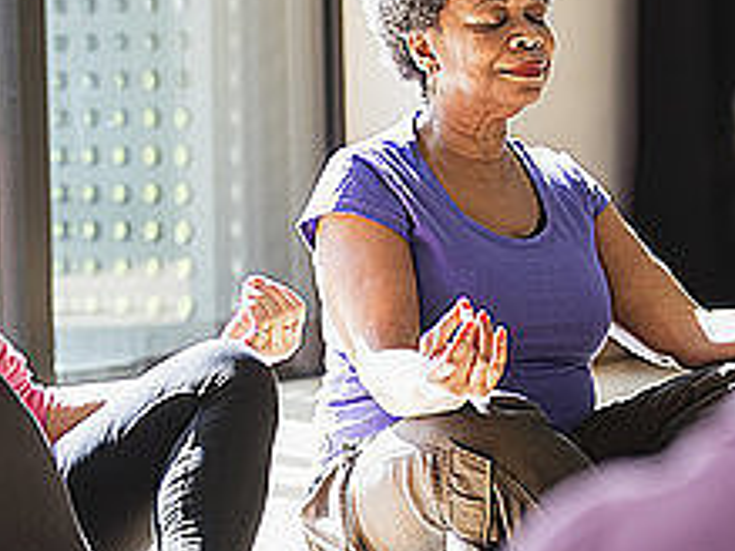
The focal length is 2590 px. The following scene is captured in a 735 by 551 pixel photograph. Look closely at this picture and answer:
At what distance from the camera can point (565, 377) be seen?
155 inches

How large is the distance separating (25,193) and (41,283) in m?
0.21

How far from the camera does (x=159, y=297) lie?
6.91 m

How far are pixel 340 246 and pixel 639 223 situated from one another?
14.1ft

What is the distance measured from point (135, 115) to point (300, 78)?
850 mm

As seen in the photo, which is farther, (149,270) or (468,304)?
(149,270)

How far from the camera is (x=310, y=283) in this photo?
7.47 metres

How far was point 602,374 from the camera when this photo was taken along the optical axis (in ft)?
23.9

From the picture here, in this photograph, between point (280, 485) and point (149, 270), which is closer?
point (280, 485)

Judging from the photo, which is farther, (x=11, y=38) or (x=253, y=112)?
(x=253, y=112)

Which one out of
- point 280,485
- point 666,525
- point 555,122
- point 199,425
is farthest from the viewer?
point 555,122

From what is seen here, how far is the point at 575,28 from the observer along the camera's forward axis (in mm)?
7913

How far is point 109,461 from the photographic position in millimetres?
3402

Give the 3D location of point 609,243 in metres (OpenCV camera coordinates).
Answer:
(0.38, -0.05, 4.07)

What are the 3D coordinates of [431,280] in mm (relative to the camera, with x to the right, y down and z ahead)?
(94, 8, 3841)

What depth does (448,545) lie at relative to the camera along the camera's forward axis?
12.9 feet

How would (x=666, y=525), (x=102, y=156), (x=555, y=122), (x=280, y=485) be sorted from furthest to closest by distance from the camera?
1. (x=555, y=122)
2. (x=102, y=156)
3. (x=280, y=485)
4. (x=666, y=525)

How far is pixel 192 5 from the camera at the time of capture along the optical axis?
22.9ft

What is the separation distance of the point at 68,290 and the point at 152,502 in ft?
10.5

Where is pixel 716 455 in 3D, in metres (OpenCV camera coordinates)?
(0.13, 0.07, 0.95)

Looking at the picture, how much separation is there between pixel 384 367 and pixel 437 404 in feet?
0.41

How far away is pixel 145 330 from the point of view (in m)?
6.89

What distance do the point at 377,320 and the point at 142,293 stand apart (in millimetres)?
3168
